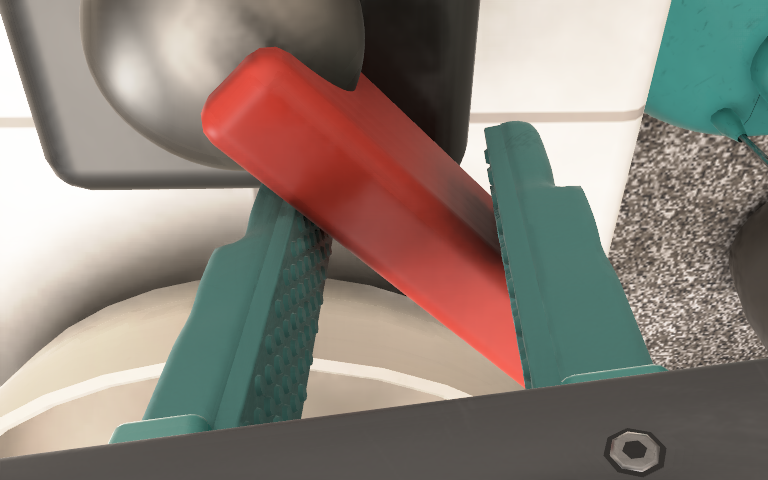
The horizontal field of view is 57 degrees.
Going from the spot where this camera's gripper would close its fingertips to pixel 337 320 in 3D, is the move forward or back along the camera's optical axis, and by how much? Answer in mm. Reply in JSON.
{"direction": "forward", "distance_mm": 98}

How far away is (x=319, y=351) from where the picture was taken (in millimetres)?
235

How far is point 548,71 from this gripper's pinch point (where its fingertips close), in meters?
0.123

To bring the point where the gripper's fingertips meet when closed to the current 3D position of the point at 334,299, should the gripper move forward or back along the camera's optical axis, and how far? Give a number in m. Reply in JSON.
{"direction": "forward", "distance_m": 0.114}

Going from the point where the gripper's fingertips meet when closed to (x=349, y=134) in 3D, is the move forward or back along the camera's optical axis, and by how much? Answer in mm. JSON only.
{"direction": "back", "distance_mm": 32}

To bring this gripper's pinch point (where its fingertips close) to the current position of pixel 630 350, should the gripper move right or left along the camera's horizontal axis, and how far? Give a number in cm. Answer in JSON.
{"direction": "right", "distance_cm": 2.5}

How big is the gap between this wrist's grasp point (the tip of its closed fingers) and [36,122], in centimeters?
8.3

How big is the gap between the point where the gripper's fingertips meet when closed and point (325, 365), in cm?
10.0

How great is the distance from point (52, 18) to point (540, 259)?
0.349 ft

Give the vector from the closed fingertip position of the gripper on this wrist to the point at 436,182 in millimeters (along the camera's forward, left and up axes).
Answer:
(-16, -6, -1)

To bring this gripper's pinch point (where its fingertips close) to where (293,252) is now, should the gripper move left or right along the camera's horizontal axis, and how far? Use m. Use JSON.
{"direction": "left", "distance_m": 0.020}

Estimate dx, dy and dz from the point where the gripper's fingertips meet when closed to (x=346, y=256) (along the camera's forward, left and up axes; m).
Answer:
(0.144, 0.020, -0.019)

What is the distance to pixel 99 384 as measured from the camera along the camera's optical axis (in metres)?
0.233

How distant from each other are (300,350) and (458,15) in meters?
0.075

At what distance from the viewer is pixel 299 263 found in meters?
0.127

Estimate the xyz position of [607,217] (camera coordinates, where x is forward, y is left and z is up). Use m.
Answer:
(0.291, -0.092, 0.009)

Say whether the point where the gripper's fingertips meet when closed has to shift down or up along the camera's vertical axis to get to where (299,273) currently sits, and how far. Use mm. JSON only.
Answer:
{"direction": "down", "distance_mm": 18}

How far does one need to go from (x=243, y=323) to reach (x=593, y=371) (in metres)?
0.051

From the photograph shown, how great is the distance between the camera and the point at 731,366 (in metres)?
0.062

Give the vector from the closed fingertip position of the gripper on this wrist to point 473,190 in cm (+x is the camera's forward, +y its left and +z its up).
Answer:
(0.1, -1.5, -0.1)
